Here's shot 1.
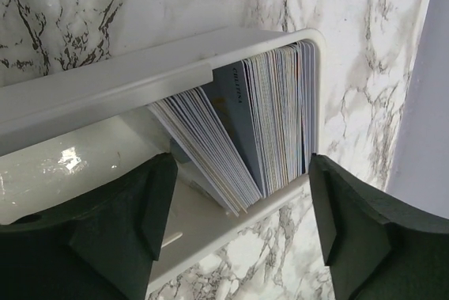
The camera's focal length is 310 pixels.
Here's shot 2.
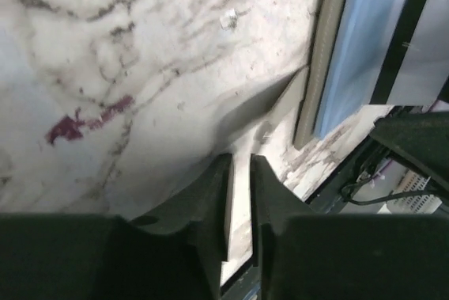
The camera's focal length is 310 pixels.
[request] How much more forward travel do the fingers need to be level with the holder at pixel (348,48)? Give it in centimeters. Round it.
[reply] 5
